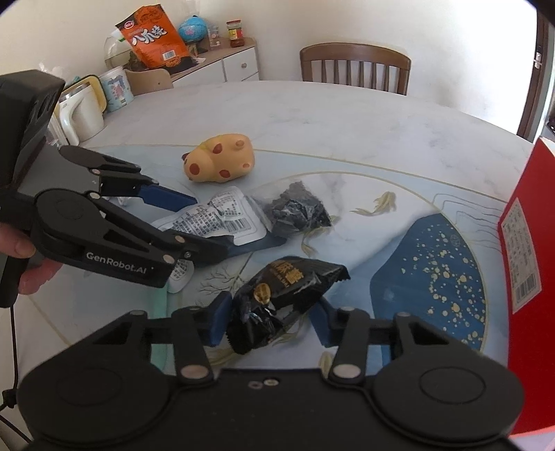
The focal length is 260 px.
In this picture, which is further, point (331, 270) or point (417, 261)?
point (417, 261)

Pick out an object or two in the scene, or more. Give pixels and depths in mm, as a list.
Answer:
- black snack packet [284, 295]: 122 mm
- orange bag [156, 38]: 533 mm
- kettle [83, 111]: 421 mm

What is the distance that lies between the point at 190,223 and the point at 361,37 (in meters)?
1.080

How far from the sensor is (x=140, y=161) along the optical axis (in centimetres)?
33.9

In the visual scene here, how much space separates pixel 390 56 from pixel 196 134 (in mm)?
881

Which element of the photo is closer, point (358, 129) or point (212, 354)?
point (212, 354)

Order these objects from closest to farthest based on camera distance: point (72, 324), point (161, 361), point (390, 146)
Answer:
point (161, 361) < point (72, 324) < point (390, 146)

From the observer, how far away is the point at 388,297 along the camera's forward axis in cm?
16.5

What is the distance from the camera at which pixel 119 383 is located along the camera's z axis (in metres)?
0.045

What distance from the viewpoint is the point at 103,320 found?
174 mm

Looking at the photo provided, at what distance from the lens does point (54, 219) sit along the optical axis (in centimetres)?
9.2

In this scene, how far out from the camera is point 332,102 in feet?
1.291

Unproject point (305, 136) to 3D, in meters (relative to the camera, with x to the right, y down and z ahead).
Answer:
(0.045, -0.132, 0.320)

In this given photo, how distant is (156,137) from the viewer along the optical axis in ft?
1.262

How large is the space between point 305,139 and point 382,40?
90.3 centimetres

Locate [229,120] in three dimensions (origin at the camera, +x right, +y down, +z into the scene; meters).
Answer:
(-0.068, -0.187, 0.382)

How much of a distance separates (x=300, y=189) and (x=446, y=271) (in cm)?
14.1

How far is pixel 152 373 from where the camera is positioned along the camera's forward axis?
0.051 metres
